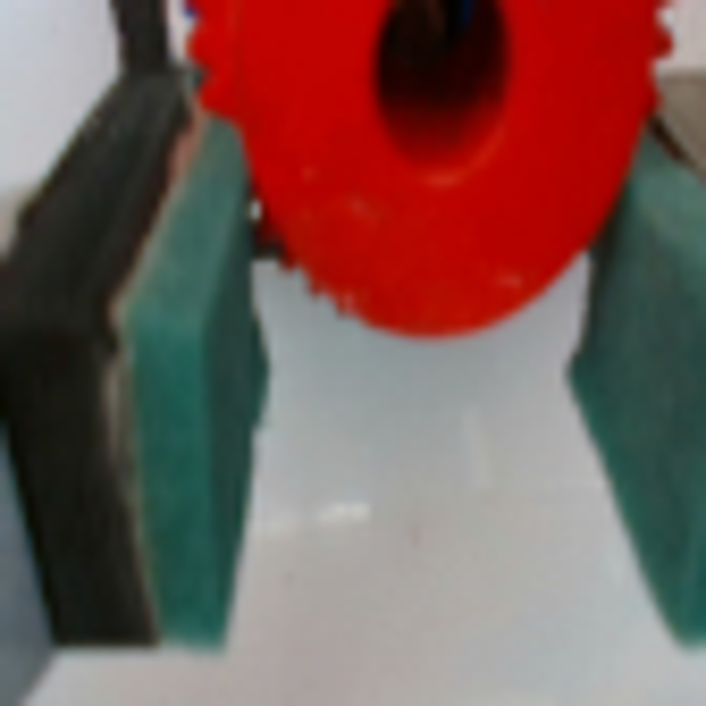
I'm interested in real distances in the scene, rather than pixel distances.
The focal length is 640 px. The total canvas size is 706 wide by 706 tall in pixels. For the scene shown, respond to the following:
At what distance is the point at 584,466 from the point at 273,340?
0.471 feet

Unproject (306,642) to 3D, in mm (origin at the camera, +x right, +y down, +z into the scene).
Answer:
(-24, 136, 281)

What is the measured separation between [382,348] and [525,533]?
0.105 meters

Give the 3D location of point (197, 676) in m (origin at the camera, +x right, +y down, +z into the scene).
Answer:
(-0.078, 0.158, 0.284)

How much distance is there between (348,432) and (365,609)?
0.085 m

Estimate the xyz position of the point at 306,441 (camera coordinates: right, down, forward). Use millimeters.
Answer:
(-21, 36, 262)

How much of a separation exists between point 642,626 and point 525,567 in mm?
74

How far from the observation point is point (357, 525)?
270 millimetres

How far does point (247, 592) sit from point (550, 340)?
174 millimetres

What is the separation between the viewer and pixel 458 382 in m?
0.257

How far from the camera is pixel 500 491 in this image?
26.6cm

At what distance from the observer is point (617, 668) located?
0.284 metres

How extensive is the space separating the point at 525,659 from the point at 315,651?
101 millimetres

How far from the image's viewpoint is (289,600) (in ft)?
0.910

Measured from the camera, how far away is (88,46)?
9.66 inches

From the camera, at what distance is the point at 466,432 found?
26.1cm

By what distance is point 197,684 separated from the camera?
284mm

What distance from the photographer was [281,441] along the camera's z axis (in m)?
0.261
